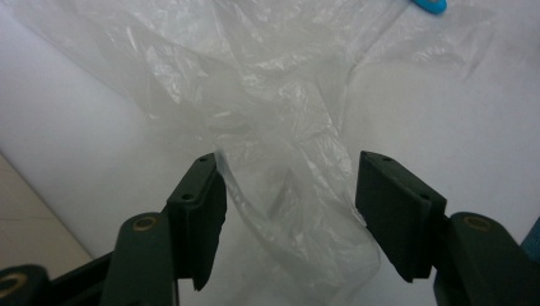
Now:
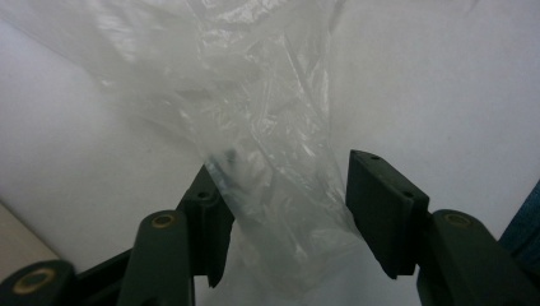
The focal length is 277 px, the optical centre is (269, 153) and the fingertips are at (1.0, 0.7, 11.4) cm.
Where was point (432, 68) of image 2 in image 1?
[434, 124]
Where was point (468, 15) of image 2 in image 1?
[465, 81]
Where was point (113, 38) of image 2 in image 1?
[165, 83]
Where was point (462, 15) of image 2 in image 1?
[461, 81]
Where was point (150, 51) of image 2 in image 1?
[195, 93]
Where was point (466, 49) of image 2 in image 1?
[465, 109]
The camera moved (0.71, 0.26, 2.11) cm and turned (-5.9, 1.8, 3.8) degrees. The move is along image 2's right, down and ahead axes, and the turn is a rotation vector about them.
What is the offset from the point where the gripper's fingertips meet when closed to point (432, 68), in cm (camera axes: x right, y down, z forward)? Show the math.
Match in image 1: (434, 124)
Lens distortion: small
With the camera's turn undone = (434, 124) rotated by (5.9, -1.8, -3.8) degrees = (422, 85)
Disparity in y = 85 - 68 = 17 px
Pixels from centre = 85 - 153 = -68 px
Depth = (focal length * move down - pixels from centre * move ahead) / disparity = (277 * 0.26 - (-68) * 2.11) / 17 = (72.02 - (-143.48)) / 17 = 215.5 / 17 = 12.7 cm
Right of the camera = (x - centre x) * depth / focal length = (432 - 269) * 12.7 / 277 = 7.5 cm
Down from the camera = (y - centre y) * depth / focal length = (68 - 153) * 12.7 / 277 = -3.9 cm
From the fingertips = (right, down, depth) - fingertips = (7.5, -3.9, 12.7) - (1.0, 0.7, 11.4) = (6.5, -4.6, 1.3) cm
Would the fingertips close on that exact spot? no
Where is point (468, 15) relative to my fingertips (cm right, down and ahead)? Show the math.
Match in image 1: (465, 81)
Lens distortion: small
With the camera's turn undone = (465, 81) rotated by (5.9, -1.8, -3.8) degrees = (453, 39)
Disparity in y = 39 - 15 = 24 px
Pixels from centre = 39 - 153 = -114 px
Depth = (focal length * move down - pixels from centre * move ahead) / disparity = (277 * 0.26 - (-114) * 2.11) / 24 = (72.02 - (-240.54)) / 24 = 312.56 / 24 = 13.0 cm
Right of the camera = (x - centre x) * depth / focal length = (468 - 269) * 13.0 / 277 = 9.3 cm
Down from the camera = (y - centre y) * depth / focal length = (15 - 153) * 13.0 / 277 = -6.5 cm
From the fingertips = (right, down, depth) - fingertips = (9.3, -6.5, 13.0) - (1.0, 0.7, 11.4) = (8.3, -7.2, 1.6) cm
Would the fingertips close on that exact spot? no
